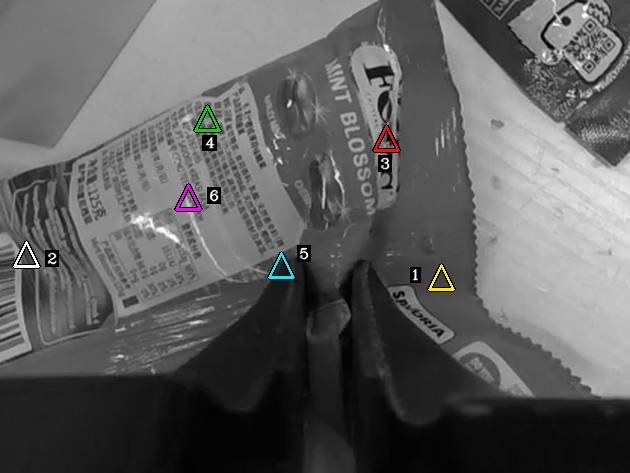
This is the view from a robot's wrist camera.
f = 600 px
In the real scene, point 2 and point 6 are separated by 5.3 centimetres, point to point.
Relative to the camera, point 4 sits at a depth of 15.4 centimetres.
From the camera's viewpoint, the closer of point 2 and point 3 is point 3.
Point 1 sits 15.2 centimetres from the camera.
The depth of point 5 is 14.1 centimetres.
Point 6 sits 15.4 centimetres from the camera.
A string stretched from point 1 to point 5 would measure 4.2 centimetres.
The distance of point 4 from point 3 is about 4.7 centimetres.
